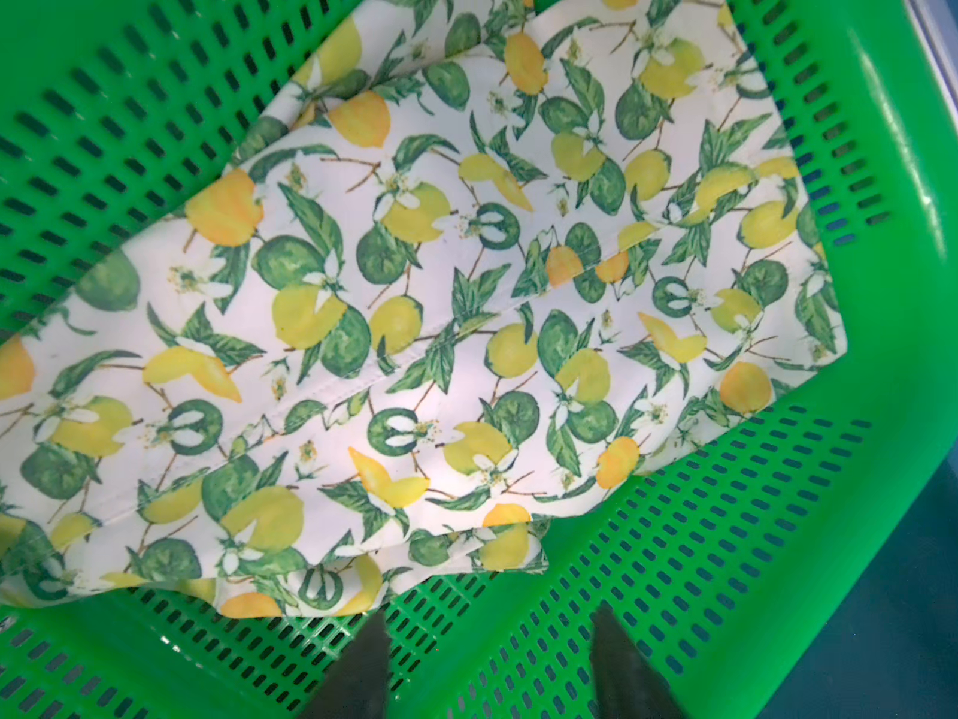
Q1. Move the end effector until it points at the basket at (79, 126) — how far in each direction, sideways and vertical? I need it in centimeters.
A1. Move 12.7cm left and 9.6cm up to align with the basket at (79, 126).

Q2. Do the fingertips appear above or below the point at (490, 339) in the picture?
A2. The fingertips appear below the point at (490, 339) in the picture.

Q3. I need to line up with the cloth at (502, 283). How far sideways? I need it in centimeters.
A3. I'd say 0.5cm right.

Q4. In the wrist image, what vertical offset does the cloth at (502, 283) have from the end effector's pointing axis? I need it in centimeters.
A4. Roughly 4.5cm up.

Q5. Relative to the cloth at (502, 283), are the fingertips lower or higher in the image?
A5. In the image, the fingertips appear lower than the cloth at (502, 283).

